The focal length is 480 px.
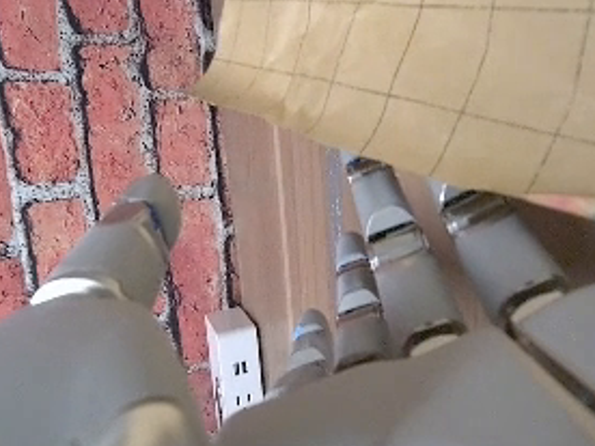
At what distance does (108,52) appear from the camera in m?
0.490

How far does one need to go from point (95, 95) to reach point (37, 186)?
0.103m

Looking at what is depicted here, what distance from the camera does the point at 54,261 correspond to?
49.6cm

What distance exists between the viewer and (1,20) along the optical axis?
0.452 metres

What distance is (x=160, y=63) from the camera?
0.511 metres

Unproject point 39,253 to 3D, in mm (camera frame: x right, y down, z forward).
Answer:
(-268, 29, 489)

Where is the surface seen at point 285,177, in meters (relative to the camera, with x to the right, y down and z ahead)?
(-0.010, -0.032, 0.379)

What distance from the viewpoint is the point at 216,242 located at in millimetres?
559

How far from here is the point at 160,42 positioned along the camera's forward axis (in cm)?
50.9

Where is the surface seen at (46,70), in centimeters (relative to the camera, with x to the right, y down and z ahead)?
(-24.8, -13.7, 47.1)

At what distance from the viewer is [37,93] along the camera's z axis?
471 mm

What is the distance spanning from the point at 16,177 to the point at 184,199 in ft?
0.551

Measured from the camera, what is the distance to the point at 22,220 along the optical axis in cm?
48.0

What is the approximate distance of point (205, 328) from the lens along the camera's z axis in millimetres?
567
